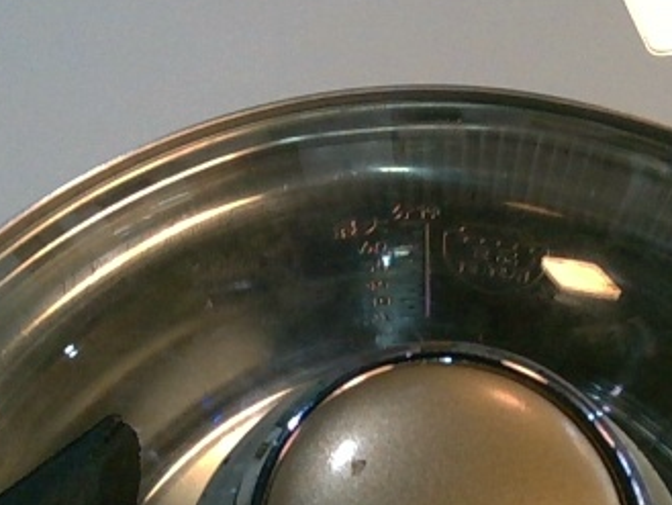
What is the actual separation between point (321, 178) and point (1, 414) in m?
0.088

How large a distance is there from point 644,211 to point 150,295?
4.58 inches

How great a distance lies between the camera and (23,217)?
181 millimetres

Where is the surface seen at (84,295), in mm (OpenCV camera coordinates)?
(-56, 10, 185)

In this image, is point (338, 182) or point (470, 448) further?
point (338, 182)

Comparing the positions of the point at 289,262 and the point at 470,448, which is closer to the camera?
the point at 470,448

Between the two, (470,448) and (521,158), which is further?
(521,158)

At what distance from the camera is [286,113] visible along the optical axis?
19.5cm

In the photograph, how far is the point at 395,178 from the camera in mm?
197

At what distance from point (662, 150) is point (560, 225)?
29mm

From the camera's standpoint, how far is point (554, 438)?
0.284 ft

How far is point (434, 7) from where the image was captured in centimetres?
45.3

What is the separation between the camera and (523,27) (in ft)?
1.435

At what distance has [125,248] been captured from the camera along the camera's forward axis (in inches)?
7.38

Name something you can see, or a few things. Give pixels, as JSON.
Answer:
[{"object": "steel-rimmed glass lid", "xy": [621, 215]}]

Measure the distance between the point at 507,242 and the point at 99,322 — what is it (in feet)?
0.319

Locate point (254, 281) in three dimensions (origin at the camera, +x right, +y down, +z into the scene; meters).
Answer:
(-0.020, 0.007, 0.201)

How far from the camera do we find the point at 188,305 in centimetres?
19.7
